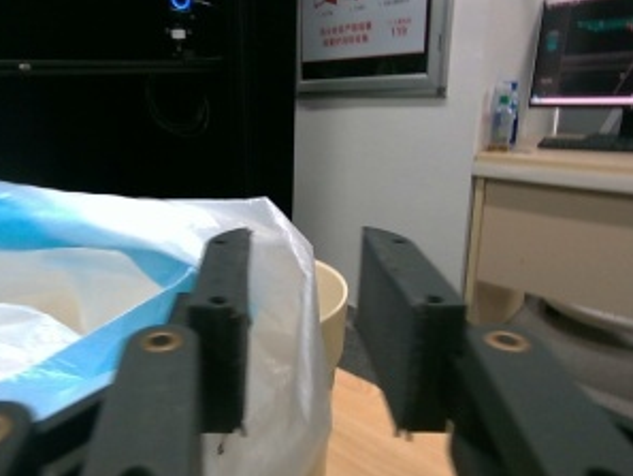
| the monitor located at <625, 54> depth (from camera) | 149.3 cm |
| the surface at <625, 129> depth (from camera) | 161.6 cm |
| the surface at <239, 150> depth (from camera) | 157.7 cm |
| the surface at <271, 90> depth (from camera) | 153.5 cm |
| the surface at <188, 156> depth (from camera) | 159.9 cm |
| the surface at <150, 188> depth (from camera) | 152.3 cm |
